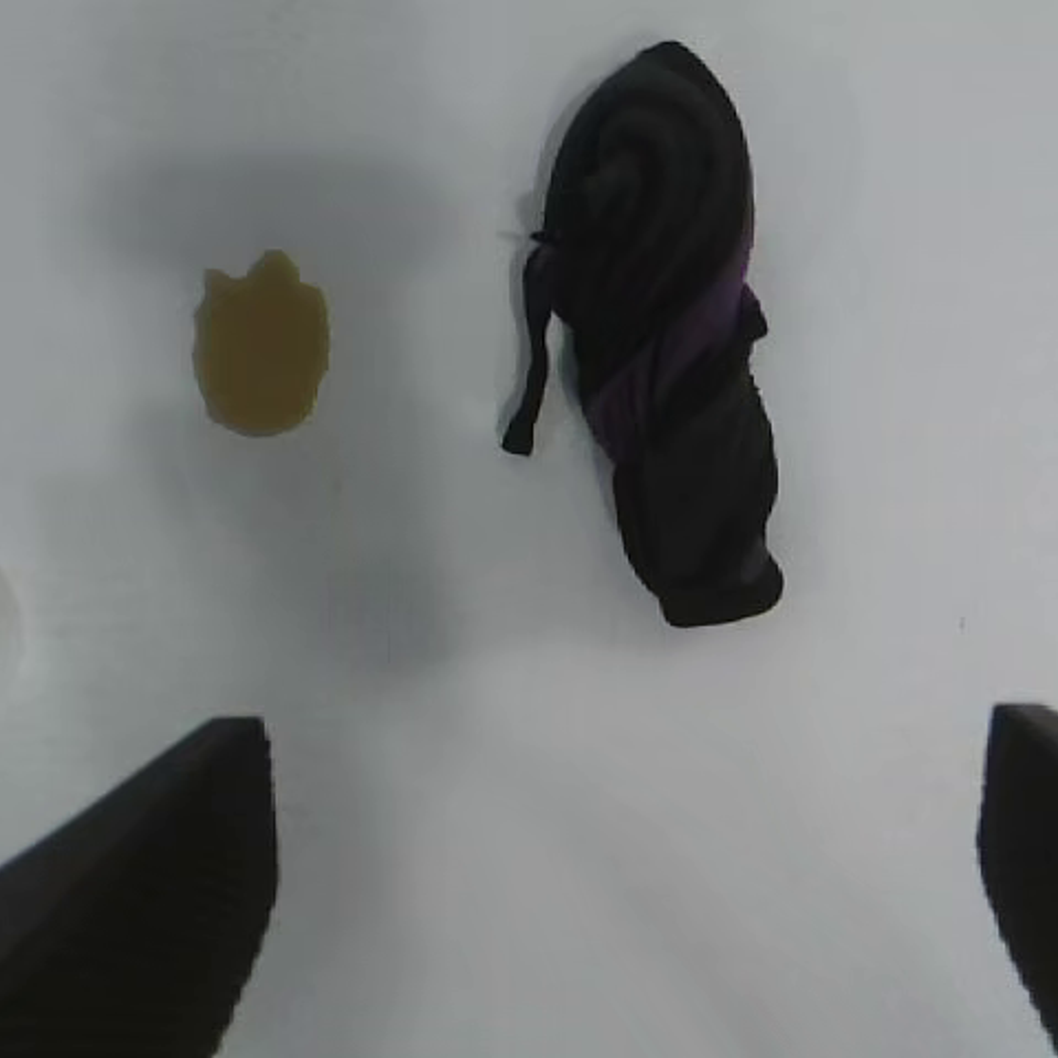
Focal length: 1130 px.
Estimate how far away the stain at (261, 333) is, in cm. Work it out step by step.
True size ≈ 4.7 cm
Opposite edges: (261, 254), (261, 435)
Size in the image = 435 − 254 = 181 px
Distance = focal length × true size ÷ size in the image = 1130 × 4.7 ÷ 181 = 29.3 cm
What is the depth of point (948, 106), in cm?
25.8
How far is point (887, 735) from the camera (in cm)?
26.0
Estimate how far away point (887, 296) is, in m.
0.261
